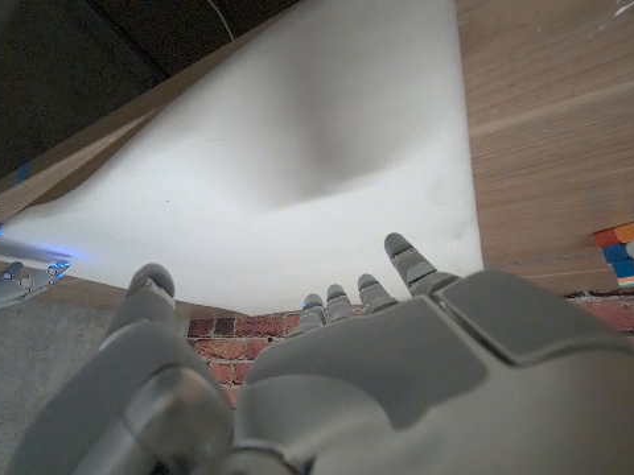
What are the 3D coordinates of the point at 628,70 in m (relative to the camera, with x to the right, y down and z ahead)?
(0.168, -0.083, 0.176)

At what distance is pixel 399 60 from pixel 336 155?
0.239ft

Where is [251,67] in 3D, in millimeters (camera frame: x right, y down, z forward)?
(-36, -84, 157)

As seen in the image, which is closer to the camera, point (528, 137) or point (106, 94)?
point (528, 137)

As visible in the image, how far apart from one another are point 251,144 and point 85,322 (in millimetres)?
935

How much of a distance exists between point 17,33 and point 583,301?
1518 millimetres

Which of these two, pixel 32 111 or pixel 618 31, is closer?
pixel 618 31

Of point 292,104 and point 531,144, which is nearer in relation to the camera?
point 292,104

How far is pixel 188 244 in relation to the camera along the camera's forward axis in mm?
354

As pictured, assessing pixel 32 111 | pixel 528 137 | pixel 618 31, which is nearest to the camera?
pixel 618 31

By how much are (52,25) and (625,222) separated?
53.12 inches

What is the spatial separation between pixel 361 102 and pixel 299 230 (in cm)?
17.2

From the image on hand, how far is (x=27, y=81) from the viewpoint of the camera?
0.753 m

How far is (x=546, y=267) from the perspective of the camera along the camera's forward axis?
500mm

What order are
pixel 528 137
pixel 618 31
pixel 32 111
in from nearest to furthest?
pixel 618 31 < pixel 528 137 < pixel 32 111

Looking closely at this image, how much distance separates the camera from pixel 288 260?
0.417 m

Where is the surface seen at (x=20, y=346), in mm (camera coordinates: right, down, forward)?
(-759, 256, 682)

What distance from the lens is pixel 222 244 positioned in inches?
14.09

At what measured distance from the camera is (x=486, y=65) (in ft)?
0.557

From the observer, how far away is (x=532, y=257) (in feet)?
1.499

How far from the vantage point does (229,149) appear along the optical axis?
0.677 feet

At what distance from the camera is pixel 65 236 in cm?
32.8

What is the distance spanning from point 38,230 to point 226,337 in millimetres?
744
